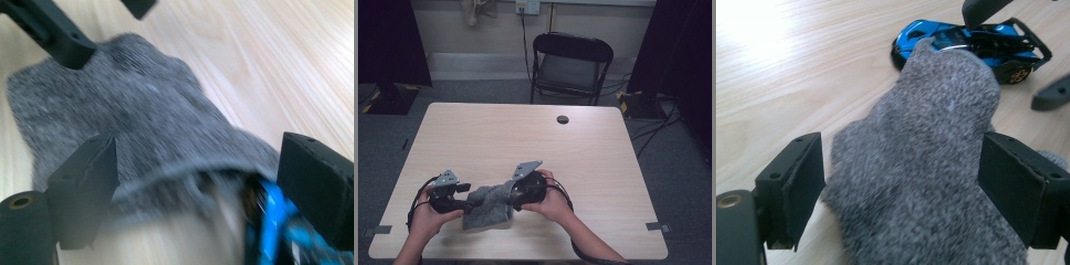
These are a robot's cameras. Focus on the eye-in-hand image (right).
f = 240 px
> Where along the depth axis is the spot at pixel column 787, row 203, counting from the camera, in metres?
I'd estimate 0.067 m.
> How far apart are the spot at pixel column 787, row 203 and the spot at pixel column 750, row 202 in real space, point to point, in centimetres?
My estimate is 1.0 cm.
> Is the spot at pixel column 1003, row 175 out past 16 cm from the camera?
no
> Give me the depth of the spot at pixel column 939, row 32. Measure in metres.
Maybe 0.233 m.
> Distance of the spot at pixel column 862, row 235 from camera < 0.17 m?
yes
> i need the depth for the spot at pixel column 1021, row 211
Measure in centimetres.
Looks like 7.3 cm.
